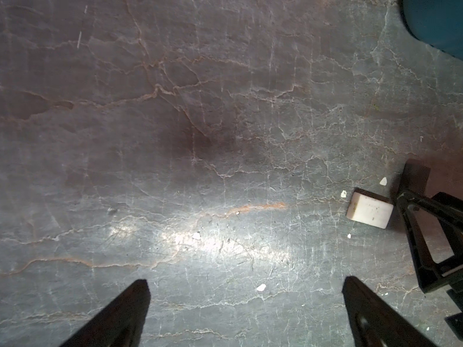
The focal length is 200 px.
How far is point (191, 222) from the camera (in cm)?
16.3
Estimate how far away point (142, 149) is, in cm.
14.5
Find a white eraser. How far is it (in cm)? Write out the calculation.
Position in the image: (368, 210)
Opposite edges: (365, 223), (373, 198)
Apparent size = sqrt((373 - 365)**2 + (223 - 198)**2) = 26 px
Physical size ~ 2.4 cm
Distance = focal length * physical size / apparent size = 200 * 2.4 / 26 = 18.5 cm
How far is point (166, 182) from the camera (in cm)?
15.3
